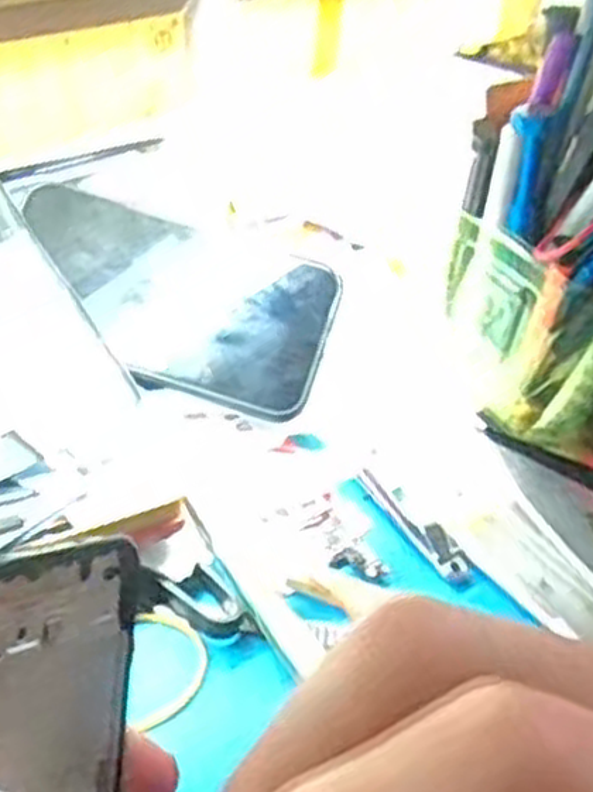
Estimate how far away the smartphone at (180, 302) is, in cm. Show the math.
Edges: (23, 215), (334, 314)
True size across the view: about 14.0 cm
Size in pixels = sqrt((334 - 23)^2 + (314 - 215)^2) = 326 px
Focal length: about 990 px
Depth = focal length * true size / size in pixels = 990 * 14.0 / 326 = 42.5 cm
